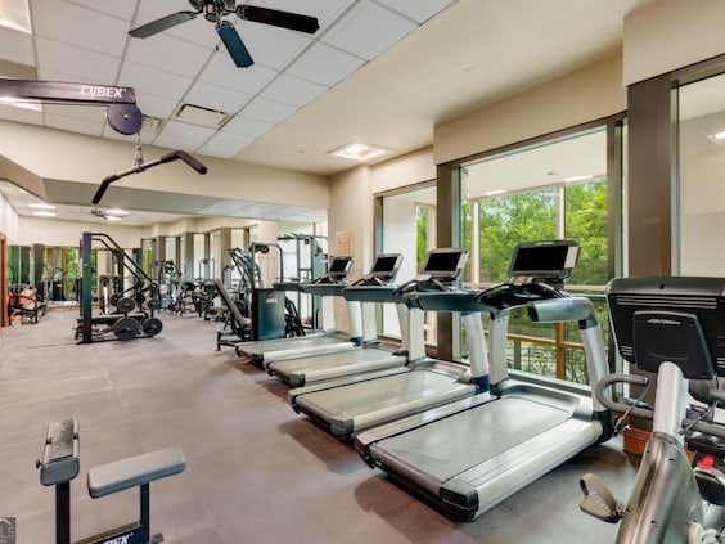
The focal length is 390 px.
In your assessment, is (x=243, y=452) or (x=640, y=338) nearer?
(x=640, y=338)

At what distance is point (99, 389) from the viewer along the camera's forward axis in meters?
4.55

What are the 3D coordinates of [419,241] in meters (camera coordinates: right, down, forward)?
(1.22, -0.67, 8.44)

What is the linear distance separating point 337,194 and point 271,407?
5130 mm

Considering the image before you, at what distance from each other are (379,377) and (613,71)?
3893mm

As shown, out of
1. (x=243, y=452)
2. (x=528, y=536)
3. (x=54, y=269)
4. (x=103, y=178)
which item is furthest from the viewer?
(x=54, y=269)

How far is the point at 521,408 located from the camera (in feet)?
11.3

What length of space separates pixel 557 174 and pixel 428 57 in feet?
12.4

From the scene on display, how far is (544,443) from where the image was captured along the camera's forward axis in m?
2.76

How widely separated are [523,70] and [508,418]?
343 cm

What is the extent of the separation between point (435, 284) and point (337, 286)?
187 centimetres

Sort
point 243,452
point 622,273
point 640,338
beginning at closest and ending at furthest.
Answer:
point 640,338, point 243,452, point 622,273

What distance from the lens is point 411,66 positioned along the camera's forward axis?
13.1 ft

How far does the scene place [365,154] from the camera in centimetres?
689

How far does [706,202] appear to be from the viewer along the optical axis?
11.9ft

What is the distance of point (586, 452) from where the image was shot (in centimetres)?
315

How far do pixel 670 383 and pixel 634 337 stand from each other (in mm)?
194

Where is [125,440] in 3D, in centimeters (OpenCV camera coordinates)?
(-202, 143, 321)

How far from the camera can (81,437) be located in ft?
10.5

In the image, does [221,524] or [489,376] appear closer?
[221,524]

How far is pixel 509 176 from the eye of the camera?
6.71m

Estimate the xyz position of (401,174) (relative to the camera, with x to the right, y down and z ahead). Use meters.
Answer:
(0.68, -1.72, 6.84)

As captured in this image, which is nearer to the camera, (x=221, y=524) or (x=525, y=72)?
(x=221, y=524)
